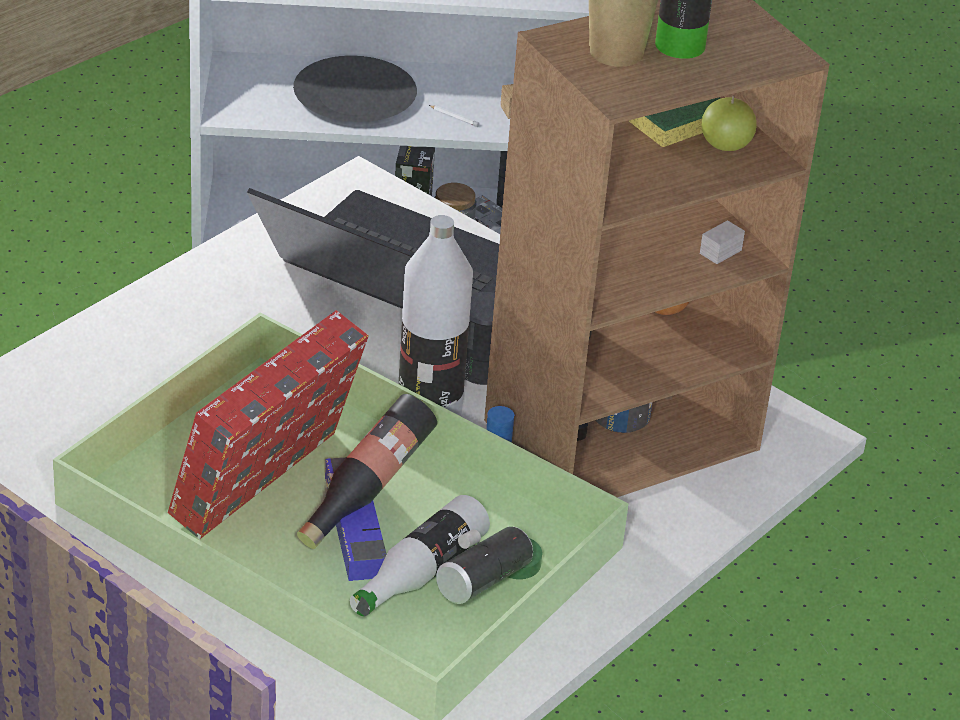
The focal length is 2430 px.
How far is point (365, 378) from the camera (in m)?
3.220
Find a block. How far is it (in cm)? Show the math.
Position in the image: (722, 242)
Edges: (700, 253), (743, 230)
Span in the image = √((743 − 700)² + (253 − 230)²) = 49 px
True span ≈ 6.2 cm
Depth = focal length × true span / span in the image = 2430 × 6.2 / 49 = 307.5 cm
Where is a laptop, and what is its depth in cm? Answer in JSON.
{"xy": [362, 251], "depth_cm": 332.7}
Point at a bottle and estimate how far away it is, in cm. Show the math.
Position in the image: (436, 318)
Edges: (403, 311), (469, 316)
Span in the image = √((469 − 403)² + (316 − 311)²) = 66 px
True span ≈ 8.5 cm
Depth = focal length × true span / span in the image = 2430 × 8.5 / 66 = 313.0 cm
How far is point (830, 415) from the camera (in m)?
4.830
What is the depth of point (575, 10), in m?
4.296
